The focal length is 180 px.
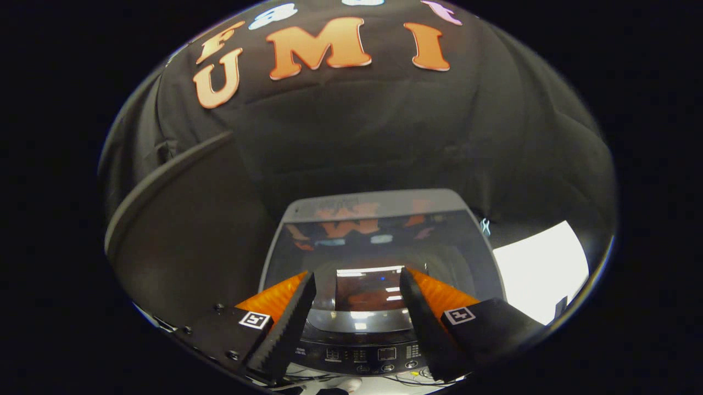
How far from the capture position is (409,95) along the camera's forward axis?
0.526 metres

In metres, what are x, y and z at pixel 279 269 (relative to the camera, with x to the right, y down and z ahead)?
(-0.123, 0.128, 0.244)

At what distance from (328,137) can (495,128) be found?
2.598 feet

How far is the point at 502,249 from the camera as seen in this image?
36.55 inches

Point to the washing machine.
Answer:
[379, 329]

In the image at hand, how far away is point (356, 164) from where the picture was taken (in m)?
0.710

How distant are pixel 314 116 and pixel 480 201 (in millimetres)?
1003

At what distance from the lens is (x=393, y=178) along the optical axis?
752mm

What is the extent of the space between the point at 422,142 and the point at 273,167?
0.641m

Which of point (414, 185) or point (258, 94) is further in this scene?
point (414, 185)

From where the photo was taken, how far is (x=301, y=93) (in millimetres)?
507

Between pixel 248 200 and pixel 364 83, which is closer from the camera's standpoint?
pixel 248 200

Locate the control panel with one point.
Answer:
(362, 354)

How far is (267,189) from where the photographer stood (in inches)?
30.41

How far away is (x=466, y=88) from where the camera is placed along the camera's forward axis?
473mm

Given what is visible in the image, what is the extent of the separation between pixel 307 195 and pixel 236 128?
1.631 ft

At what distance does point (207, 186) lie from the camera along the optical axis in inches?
6.69

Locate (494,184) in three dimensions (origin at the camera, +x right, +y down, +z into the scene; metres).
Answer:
(0.780, -0.106, 0.775)
